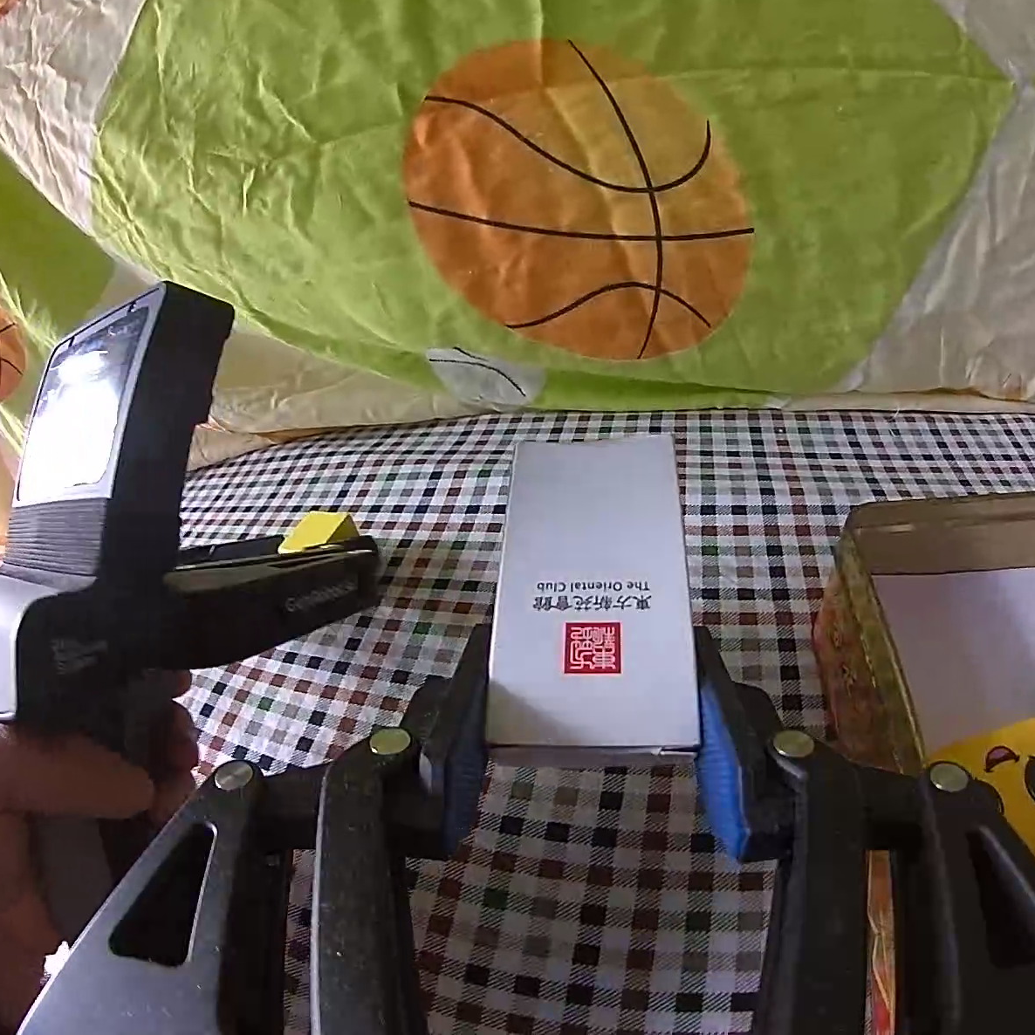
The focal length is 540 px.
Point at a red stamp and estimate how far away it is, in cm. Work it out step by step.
Position in the image: (592, 642)
Endpoints: (565, 647), (620, 647)
Size in the image = 620 − 565 = 55 px
Real size ≈ 1.1 cm
Distance from the camera = focal length × real size / size in the image = 540 × 1.1 / 55 = 10.8 cm
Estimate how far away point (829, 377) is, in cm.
26.5
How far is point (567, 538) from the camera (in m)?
0.12
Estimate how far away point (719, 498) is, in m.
0.24
